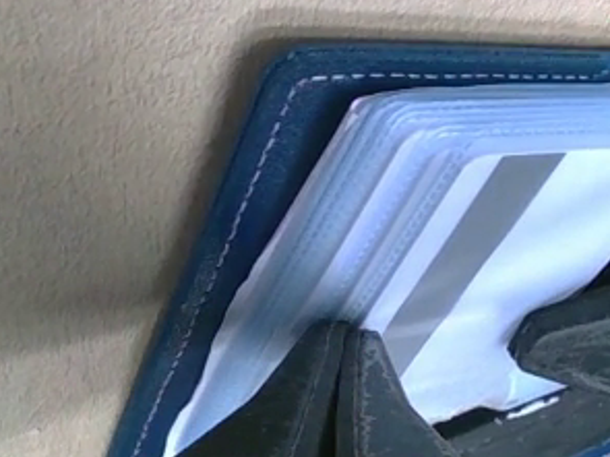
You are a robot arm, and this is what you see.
Determine whether the point at (447, 145) is positioned at a distance of less than 300 millimetres from the camera.
yes
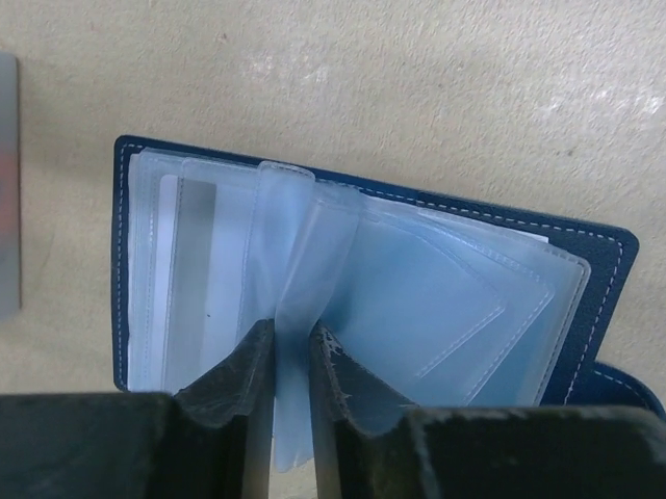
Determine whether the point at (662, 150) is positioned at a distance of less than 200 millimetres from the camera.
yes
